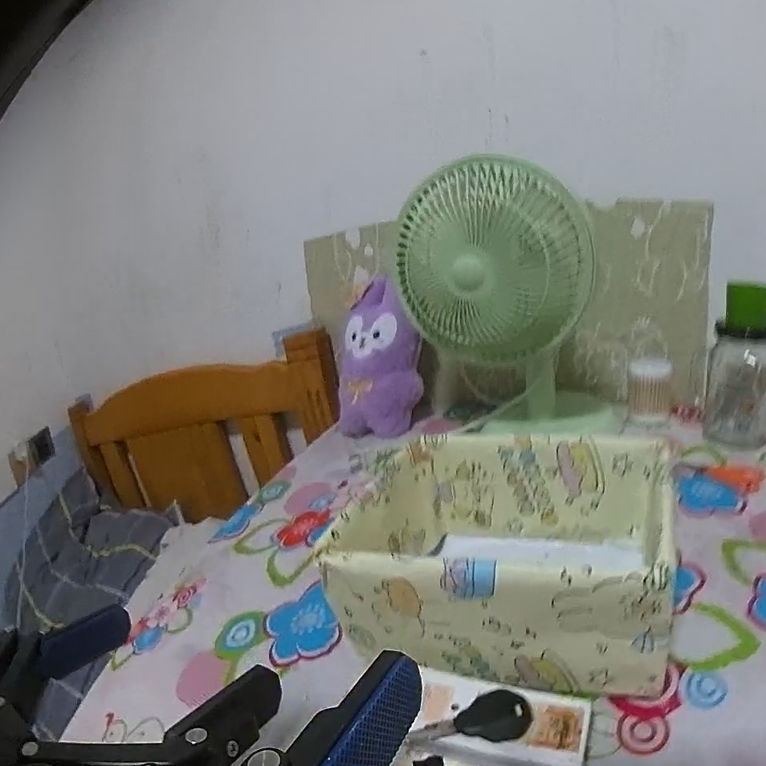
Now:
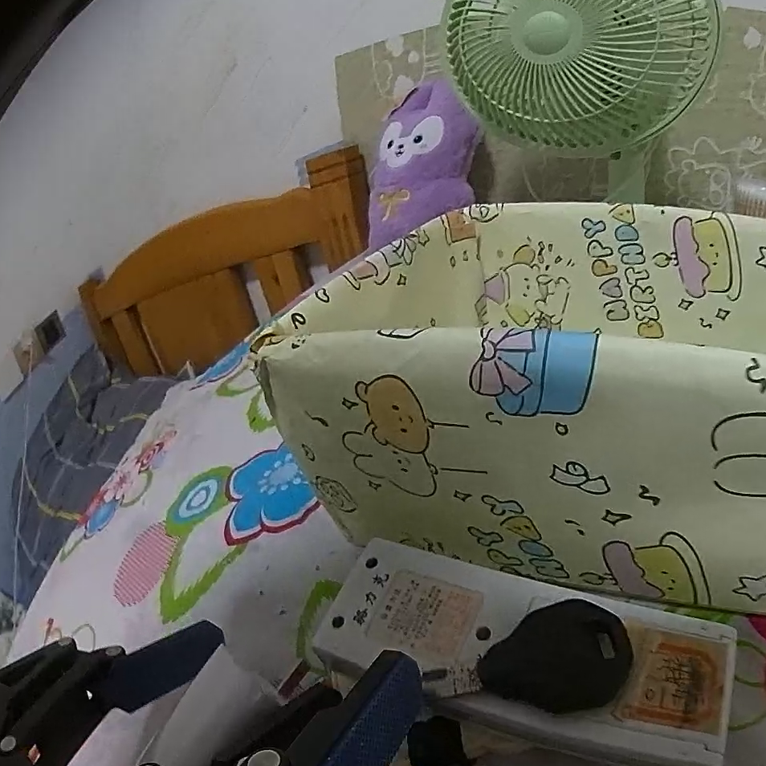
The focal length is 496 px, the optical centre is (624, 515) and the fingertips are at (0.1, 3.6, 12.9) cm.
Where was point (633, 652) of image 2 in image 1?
[532, 713]
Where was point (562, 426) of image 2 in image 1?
[484, 603]
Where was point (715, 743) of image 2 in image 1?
[576, 757]
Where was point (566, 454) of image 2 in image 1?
[488, 615]
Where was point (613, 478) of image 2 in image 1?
[512, 625]
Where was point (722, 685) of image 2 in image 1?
[580, 729]
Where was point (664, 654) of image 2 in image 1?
[549, 714]
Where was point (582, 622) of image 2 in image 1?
[506, 700]
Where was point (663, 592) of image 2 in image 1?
[551, 684]
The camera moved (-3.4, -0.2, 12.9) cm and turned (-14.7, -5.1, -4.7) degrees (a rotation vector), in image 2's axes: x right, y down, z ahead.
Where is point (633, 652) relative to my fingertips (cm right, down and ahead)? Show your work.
Match in image 1: (532, 713)
Lens distortion: too large to triangulate
Depth by eye ≈ 12.7 cm
Right of the camera = (x − centre x) × depth / focal length = (633 − 624) × 12.7 / 496 = 0.2 cm
Down from the camera = (y − centre y) × depth / focal length = (652 − 515) × 12.7 / 496 = 3.5 cm
Offset = (right, down, depth) − fingertips = (0.2, 3.5, 12.7) − (0.1, 3.6, 12.9) = (0.1, -0.1, -0.2) cm
Would closing now pinch that exact spot? yes
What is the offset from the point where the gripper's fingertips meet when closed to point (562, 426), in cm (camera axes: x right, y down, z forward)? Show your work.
Match in image 1: (484, 603)
Lens distortion: too large to triangulate
Depth by eye ≈ 11.4 cm
Right of the camera = (x − centre x) × depth / focal length = (562 − 624) × 11.4 / 496 = -1.4 cm
Down from the camera = (y − centre y) × depth / focal length = (426 − 515) × 11.4 / 496 = -2.0 cm
Offset = (right, down, depth) − fingertips = (-1.4, -2.0, 11.4) − (0.1, 3.6, 12.9) = (-1.5, -5.6, -1.5) cm
Would closing now pinch that exact spot? no
